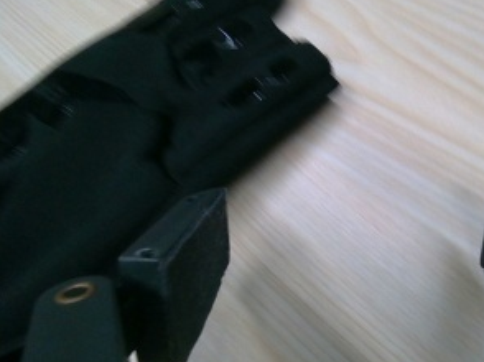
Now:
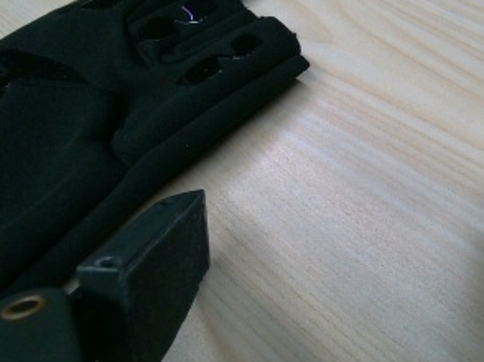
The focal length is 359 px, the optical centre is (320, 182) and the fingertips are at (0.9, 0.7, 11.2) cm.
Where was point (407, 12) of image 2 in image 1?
[431, 32]
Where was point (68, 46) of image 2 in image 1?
[119, 69]
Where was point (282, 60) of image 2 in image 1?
[314, 80]
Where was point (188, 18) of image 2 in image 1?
[226, 41]
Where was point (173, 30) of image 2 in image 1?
[213, 53]
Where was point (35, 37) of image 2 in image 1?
[90, 60]
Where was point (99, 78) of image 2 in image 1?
[148, 99]
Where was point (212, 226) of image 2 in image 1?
[254, 240]
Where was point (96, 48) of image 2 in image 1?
[144, 71]
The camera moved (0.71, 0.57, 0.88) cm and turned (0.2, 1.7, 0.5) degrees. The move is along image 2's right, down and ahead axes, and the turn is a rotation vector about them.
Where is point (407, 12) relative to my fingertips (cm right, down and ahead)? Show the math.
Same point in image 1: (431, 32)
Lens distortion: small
With the camera's turn undone = (431, 32) rotated by (-0.2, -1.7, -0.5) degrees = (418, 34)
Parallax in y = 34 − 12 = 22 px
Pixels from centre = 34 − 182 = -148 px
Depth = (focal length × move down − pixels from centre × move ahead) ÷ parallax = (359 × 0.57 − (-148) × 0.88) ÷ 22 = (204.63 − (-130.24)) ÷ 22 = 334.87 ÷ 22 = 15.2 cm
Right of the camera = (x − centre x) × depth ÷ focal length = (407 − 320) × 15.2 ÷ 359 = 3.7 cm
Down from the camera = (y − centre y) × depth ÷ focal length = (12 − 182) × 15.2 ÷ 359 = -7.2 cm
From the fingertips = (right, down, depth) − fingertips = (3.7, -7.2, 15.2) − (0.9, 0.7, 11.2) = (2.8, -7.9, 4.0) cm
Is that point where the fingertips would close? no
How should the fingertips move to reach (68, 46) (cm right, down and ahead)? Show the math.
Same point in image 1: (119, 69)
Lens distortion: small
With the camera's turn undone = (119, 69) rotated by (-0.2, -1.7, -0.5) degrees = (104, 70)
Parallax in x = 104 − 68 = 36 px
Pixels from centre = 104 − 320 = -216 px
Depth = (focal length × move right − pixels from centre × move ahead) ÷ parallax = (359 × 0.71 − (-216) × 0.88) ÷ 36 = (254.89 − (-190.08)) ÷ 36 = 444.97 ÷ 36 = 12.4 cm
Right of the camera = (x − centre x) × depth ÷ focal length = (68 − 320) × 12.4 ÷ 359 = -8.7 cm
Down from the camera = (y − centre y) × depth ÷ focal length = (46 − 182) × 12.4 ÷ 359 = -4.7 cm
From the fingertips = (right, down, depth) − fingertips = (-8.7, -4.7, 12.4) − (0.9, 0.7, 11.2) = (-9.6, -5.4, 1.2) cm
Is that point where the fingertips would close? no
